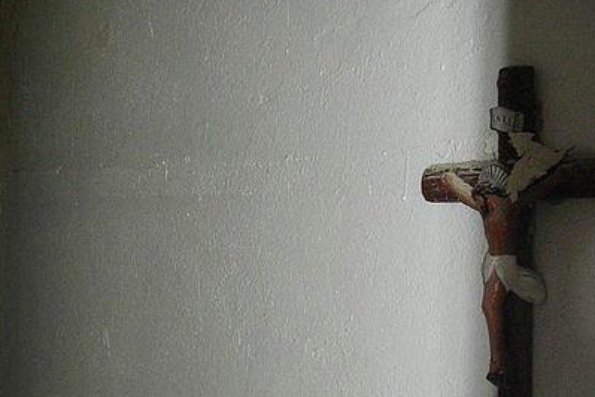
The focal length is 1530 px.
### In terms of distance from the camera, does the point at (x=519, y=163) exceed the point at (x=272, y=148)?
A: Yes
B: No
B

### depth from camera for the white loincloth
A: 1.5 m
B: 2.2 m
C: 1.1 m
A

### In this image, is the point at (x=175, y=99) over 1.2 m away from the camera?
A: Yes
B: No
A

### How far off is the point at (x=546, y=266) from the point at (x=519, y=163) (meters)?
0.1 m

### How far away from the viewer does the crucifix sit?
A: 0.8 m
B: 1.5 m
B

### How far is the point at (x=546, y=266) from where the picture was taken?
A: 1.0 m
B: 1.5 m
B

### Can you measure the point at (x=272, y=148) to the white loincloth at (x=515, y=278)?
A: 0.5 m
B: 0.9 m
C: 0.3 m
A

